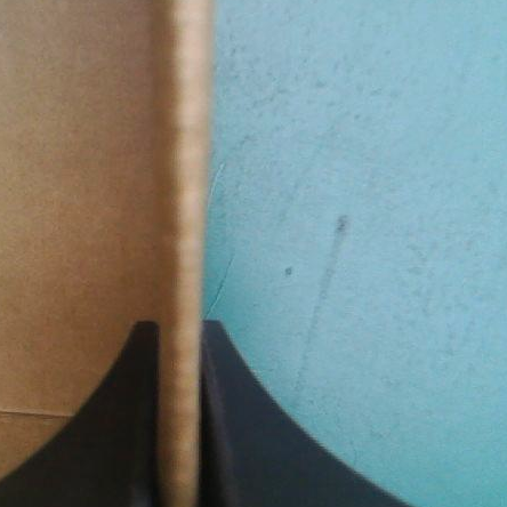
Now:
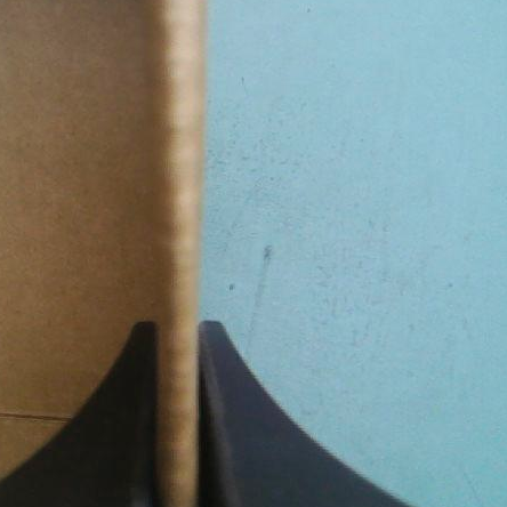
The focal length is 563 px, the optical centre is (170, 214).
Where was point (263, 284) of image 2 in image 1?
[332, 268]
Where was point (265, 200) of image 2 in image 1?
[344, 148]
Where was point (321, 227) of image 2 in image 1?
[420, 190]
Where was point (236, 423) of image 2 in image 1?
on the gripper
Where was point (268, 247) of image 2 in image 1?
[344, 217]
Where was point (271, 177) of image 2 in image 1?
[355, 114]
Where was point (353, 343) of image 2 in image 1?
[447, 350]
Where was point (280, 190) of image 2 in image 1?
[367, 134]
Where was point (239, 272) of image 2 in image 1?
[300, 250]
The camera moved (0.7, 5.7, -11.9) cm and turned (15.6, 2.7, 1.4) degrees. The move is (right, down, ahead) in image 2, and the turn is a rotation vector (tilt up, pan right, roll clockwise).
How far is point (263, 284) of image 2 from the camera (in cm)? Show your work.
Match in image 1: (332, 268)
Lens distortion: small
Without the rotation = (332, 268) rotated by (-15.6, -2.7, -1.4) degrees = (316, 425)
Disparity in y = 425 − 284 = 141 px
Pixels from centre = 425 − 214 = 211 px
Depth = (focal length × move down − pixels from centre × move ahead) / disparity = (563 × 5.7 − 211 × (-11.9)) / 141 = (3209.1 − (-2510.9)) / 141 = 5720 / 141 = 40.6 cm
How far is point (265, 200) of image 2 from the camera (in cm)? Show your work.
Match in image 1: (344, 148)
Lens distortion: small
Without the rotation = (344, 148) rotated by (-15.6, -2.7, -1.4) degrees = (316, 298)
Disparity in y = 298 − 200 = 98 px
Pixels from centre = 298 − 214 = 84 px
Depth = (focal length × move down − pixels from centre × move ahead) / disparity = (563 × 5.7 − 84 × (-11.9)) / 98 = (3209.1 − (-999.6)) / 98 = 4208.7 / 98 = 42.9 cm
